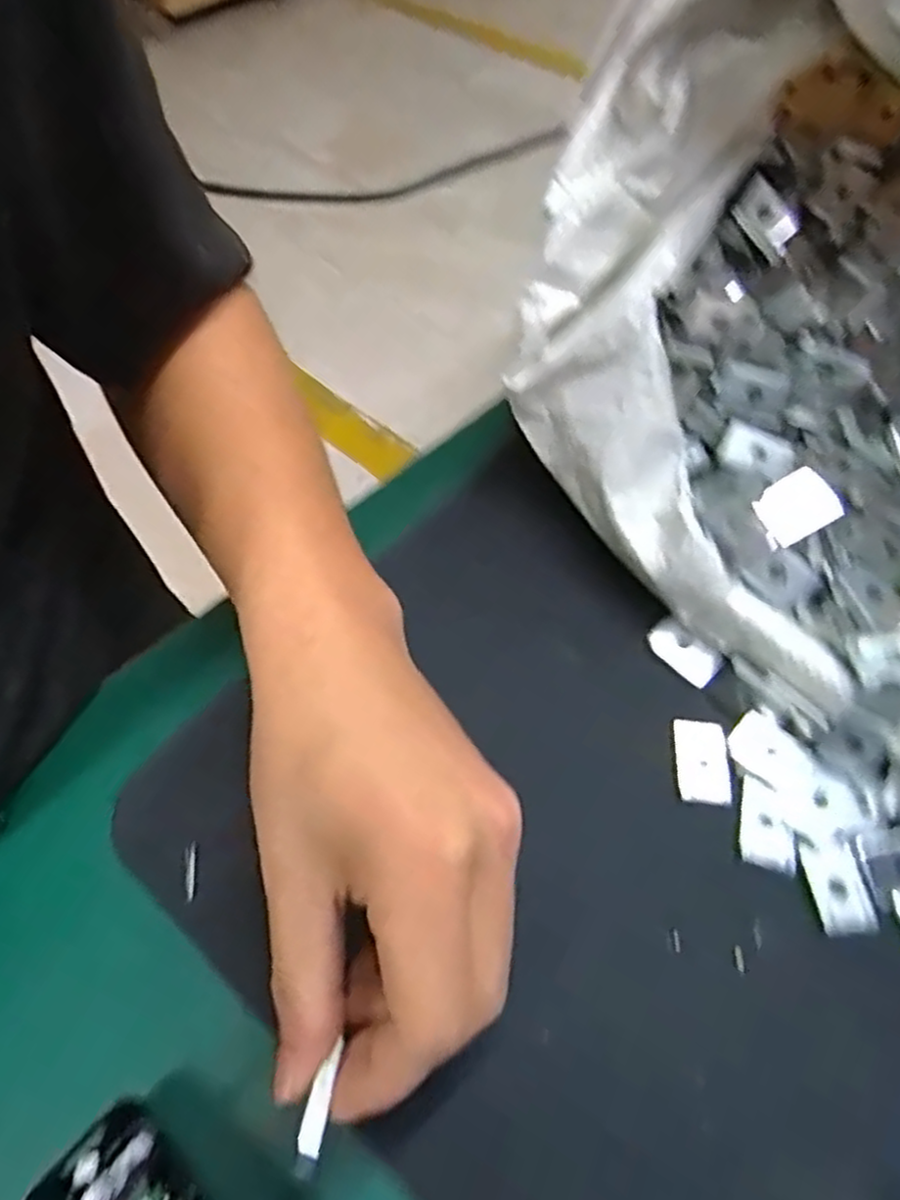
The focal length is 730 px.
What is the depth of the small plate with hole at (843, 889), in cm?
26.1
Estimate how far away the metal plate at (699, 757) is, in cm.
28.7
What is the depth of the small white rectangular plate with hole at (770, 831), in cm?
27.4
